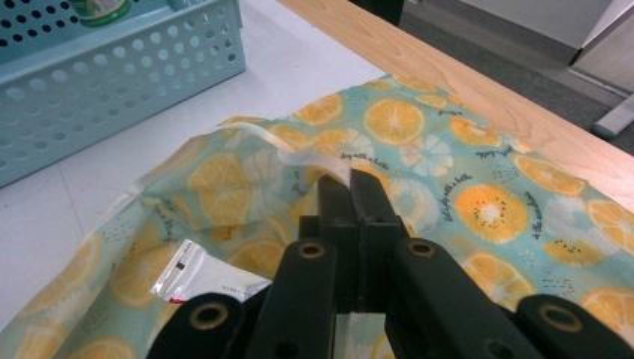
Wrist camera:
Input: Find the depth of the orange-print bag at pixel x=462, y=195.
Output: The orange-print bag at pixel x=462, y=195 sits about 0.242 m away.
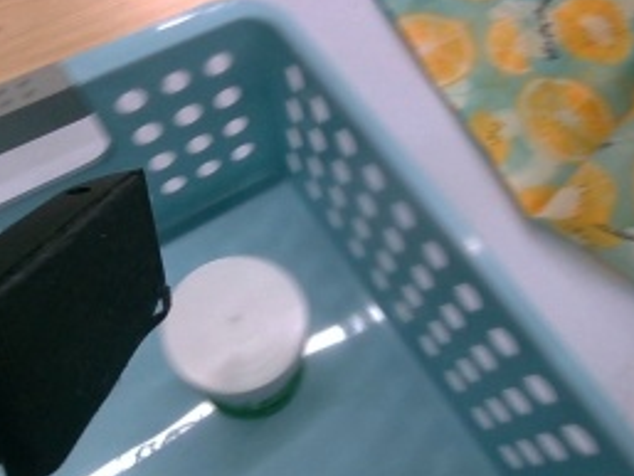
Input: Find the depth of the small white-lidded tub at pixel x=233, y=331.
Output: The small white-lidded tub at pixel x=233, y=331 sits about 0.152 m away.
